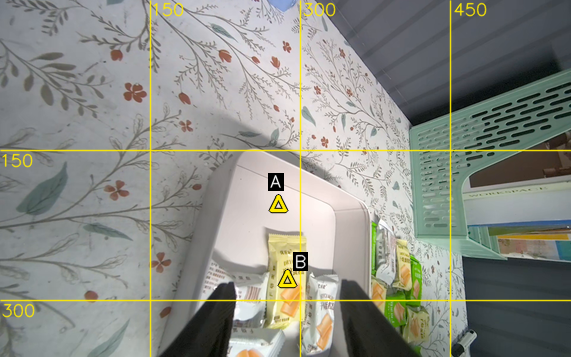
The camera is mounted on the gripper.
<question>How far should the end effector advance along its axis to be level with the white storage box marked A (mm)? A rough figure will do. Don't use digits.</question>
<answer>One hundred thirty-five millimetres.</answer>
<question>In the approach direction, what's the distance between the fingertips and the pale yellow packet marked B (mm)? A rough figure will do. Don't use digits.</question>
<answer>Seventy-nine millimetres.</answer>
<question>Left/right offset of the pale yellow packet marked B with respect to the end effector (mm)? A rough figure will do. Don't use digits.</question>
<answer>Three millimetres right.</answer>
